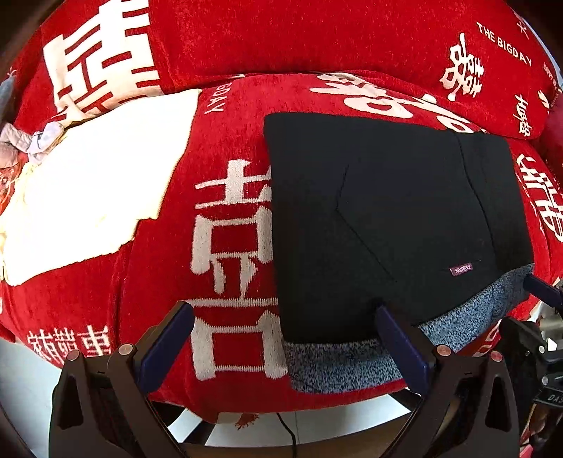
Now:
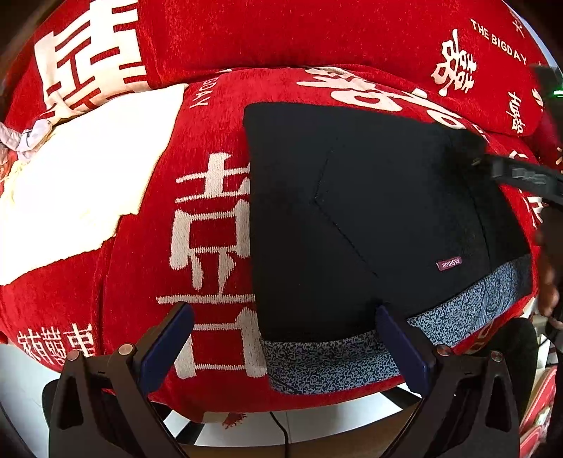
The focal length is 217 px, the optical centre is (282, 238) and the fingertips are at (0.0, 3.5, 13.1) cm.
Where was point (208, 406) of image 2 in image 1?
[223, 407]
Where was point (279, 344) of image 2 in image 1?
[301, 345]
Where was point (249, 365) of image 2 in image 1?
[268, 366]
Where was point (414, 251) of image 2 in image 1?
[426, 254]
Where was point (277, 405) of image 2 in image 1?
[295, 405]
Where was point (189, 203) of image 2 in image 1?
[210, 209]
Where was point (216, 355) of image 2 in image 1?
[236, 357]
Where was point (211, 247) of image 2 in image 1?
[233, 252]
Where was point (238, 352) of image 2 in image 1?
[259, 354]
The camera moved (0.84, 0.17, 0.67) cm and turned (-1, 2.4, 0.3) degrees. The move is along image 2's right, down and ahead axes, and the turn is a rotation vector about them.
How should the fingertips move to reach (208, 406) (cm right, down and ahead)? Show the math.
Match in image 1: (223, 407)
Lens distortion: too large to triangulate
Depth: about 12.4 cm
Right of the camera: about -5.8 cm
Down from the camera: about 13.1 cm
Offset = (right, down, depth) - fingertips = (-5.8, 13.1, 12.4) - (0.0, 3.5, 13.1) = (-5.8, 9.6, -0.7) cm
Is that point where the fingertips would close? no
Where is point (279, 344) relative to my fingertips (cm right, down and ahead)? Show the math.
Match in image 1: (301, 345)
Lens distortion: too large to triangulate
Depth: about 11.3 cm
Right of the camera: about -0.2 cm
Down from the camera: about 6.0 cm
Offset = (right, down, depth) - fingertips = (-0.2, 6.0, 11.3) - (0.0, 3.5, 13.1) = (-0.2, 2.5, -1.8) cm
Is that point where the fingertips would close? no
